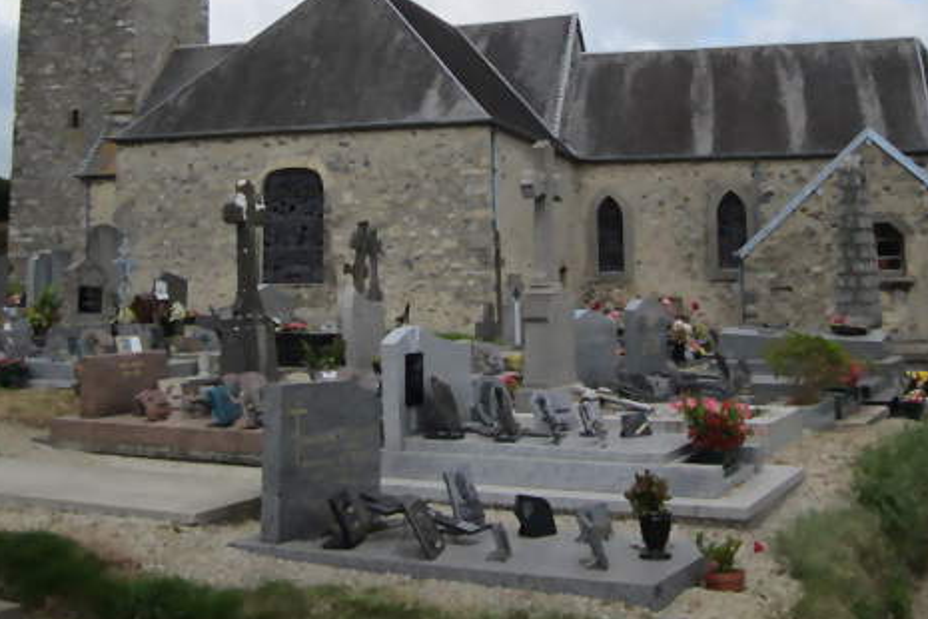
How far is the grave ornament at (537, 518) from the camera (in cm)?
678.9
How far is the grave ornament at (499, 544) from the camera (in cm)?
625.0
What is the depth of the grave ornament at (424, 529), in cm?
633.6
